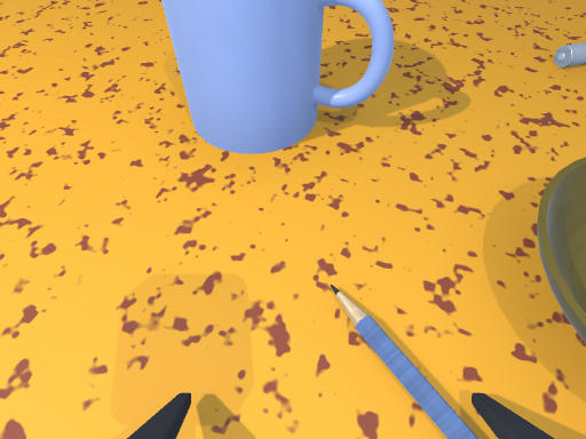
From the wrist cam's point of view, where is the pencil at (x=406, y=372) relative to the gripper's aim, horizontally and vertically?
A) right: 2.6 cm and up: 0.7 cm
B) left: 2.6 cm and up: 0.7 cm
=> A
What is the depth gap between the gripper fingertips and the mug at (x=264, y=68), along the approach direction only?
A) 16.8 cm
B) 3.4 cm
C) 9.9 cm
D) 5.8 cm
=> D
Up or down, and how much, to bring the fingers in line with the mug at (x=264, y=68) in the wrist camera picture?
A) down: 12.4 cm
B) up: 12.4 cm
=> B
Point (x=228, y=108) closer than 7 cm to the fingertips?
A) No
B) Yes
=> A
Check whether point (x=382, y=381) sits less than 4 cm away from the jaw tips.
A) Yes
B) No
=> A
